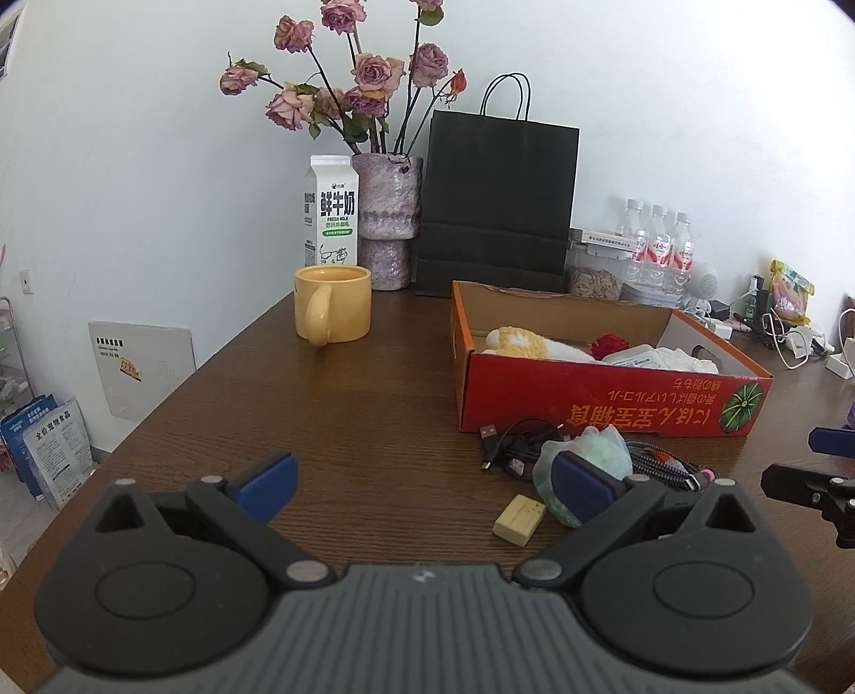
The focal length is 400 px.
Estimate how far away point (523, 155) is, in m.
0.594
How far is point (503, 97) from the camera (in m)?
0.636
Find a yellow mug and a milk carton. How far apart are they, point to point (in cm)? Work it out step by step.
Yellow mug: at (331, 294), depth ≈ 43.6 cm
Milk carton: at (331, 200), depth ≈ 57.9 cm
Difference in the image plane ≈ 17.9 cm
Depth difference = 57.9 − 43.6 = 14.3 cm
Distance = √(difference in the image plane² + depth difference²) = √(17.9² + 14.3²) = 22.9 cm
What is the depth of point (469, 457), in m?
0.291
